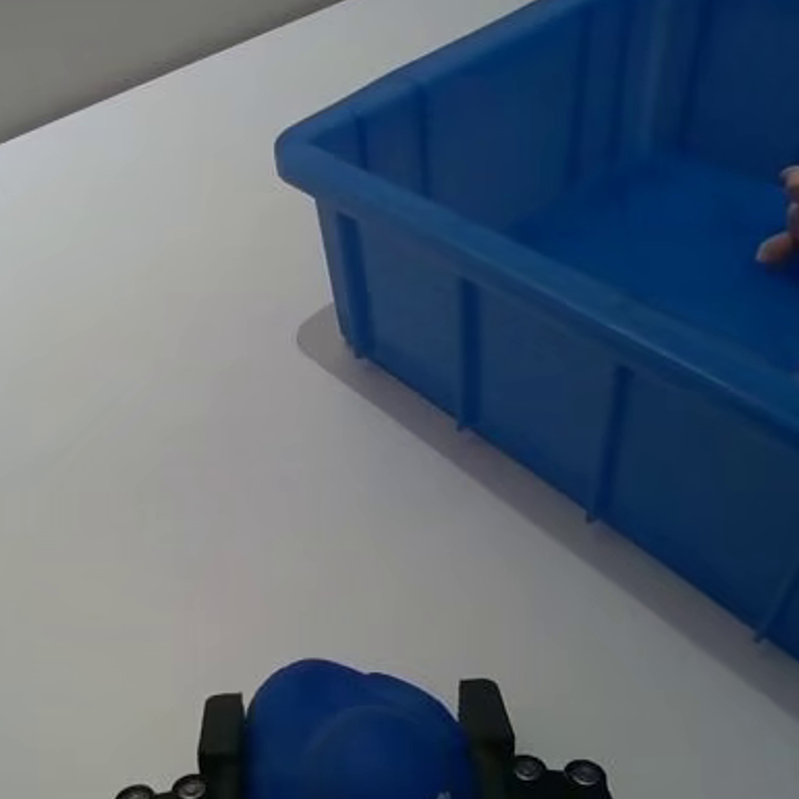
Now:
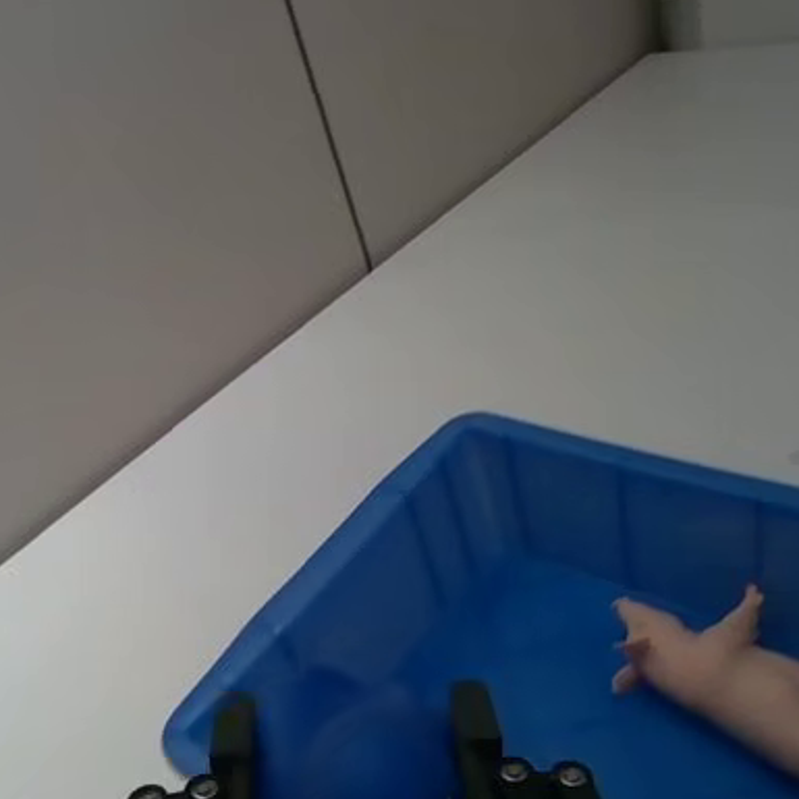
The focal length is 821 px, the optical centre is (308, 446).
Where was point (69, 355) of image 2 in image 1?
out of view
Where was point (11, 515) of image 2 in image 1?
[102, 55]
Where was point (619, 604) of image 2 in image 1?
[791, 172]
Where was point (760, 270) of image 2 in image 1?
out of view
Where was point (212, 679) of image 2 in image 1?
[341, 107]
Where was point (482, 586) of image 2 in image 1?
[620, 170]
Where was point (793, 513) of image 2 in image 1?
out of view
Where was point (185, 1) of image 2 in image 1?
out of view
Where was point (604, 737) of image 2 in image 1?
[735, 299]
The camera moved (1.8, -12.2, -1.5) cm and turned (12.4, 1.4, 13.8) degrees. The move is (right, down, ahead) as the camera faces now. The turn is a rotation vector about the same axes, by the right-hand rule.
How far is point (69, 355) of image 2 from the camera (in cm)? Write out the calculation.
In image 1: out of view, so can't triangulate
Estimated depth ≈ 48.9 cm
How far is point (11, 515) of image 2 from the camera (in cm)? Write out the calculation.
In image 1: (102, 55)
Lens distortion: small
Corrected for the turn = (102, 55) rotated by (-12.4, -1.4, -13.8) degrees = (33, 309)
Parallax in y = 309 - 515 = -206 px
Pixels from centre = 309 - 446 = -137 px
Depth = (focal length * move down - pixels from centre * move ahead) / parallax = (821 * (-12.2) - (-137) * (-1.5)) / (-206) = (-10016.2 - 205.5) / (-206) = -10221.7 / (-206) = 49.6 cm
